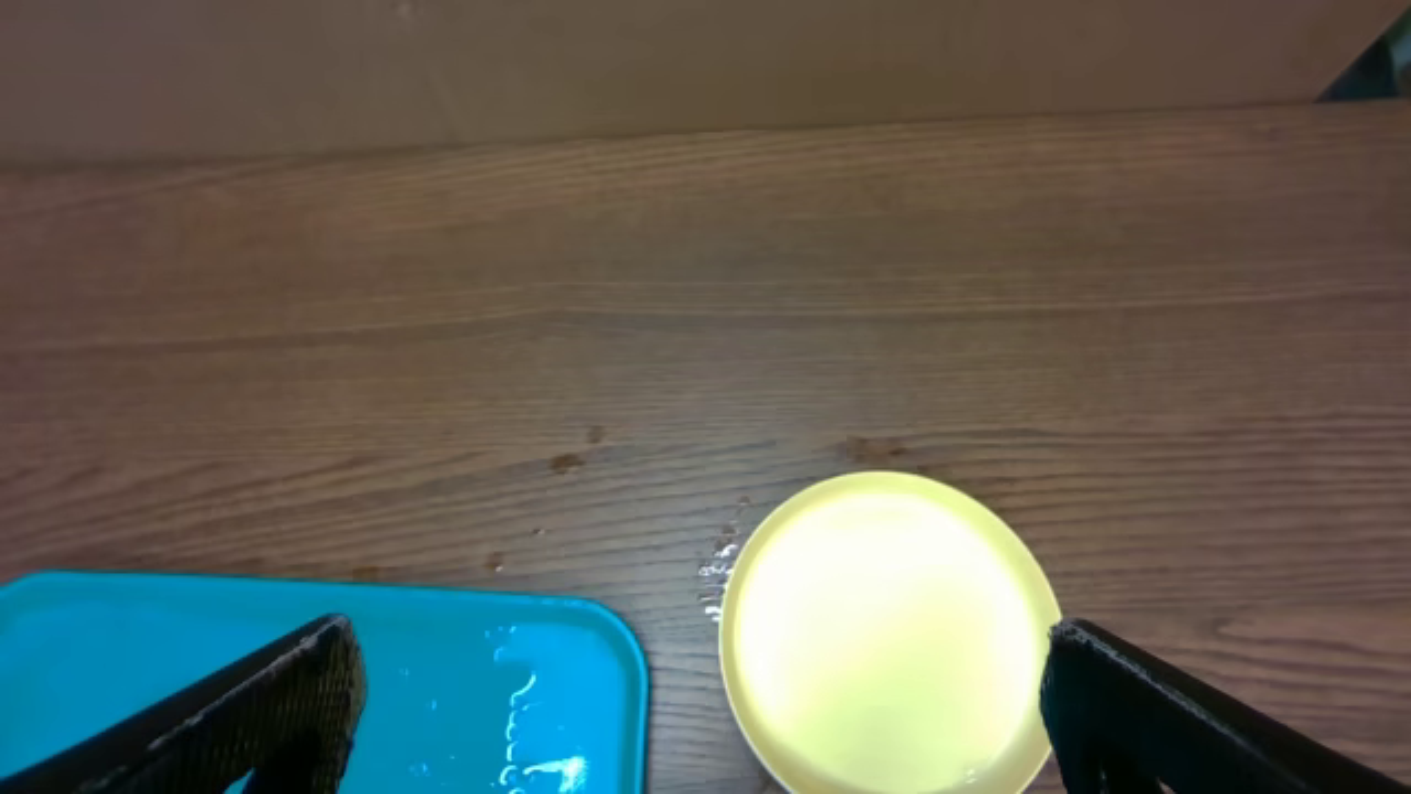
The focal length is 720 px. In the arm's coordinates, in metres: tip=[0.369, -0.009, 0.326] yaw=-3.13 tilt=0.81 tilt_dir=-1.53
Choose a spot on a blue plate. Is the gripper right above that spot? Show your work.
Blue plate: at (508, 673)
Where the gripper would land: (719, 677)
Error right in the image: about -0.122 m
Error up in the image: about 0.001 m
Image right, in the arm's axes = (cos(yaw), sin(yaw)) = (cos(-3.13), sin(-3.13)) = (-1.000, -0.012)
Image up, in the arm's axes = (-sin(yaw), cos(yaw)) = (0.012, -1.000)
Move = error right * image right + error up * image up = -0.122 * (-1.000, -0.012) + 0.001 * (0.012, -1.000) = (0.122, 0.000) m
Goal = tip + move = (0.369, -0.009) + (0.122, 0.000) = (0.491, -0.009) m
Length of the move = sqrt(0.122^2 + 0.000^2) = 0.122 m
Lined up (within 0.02 m)? 0.122 >= 0.02, so no
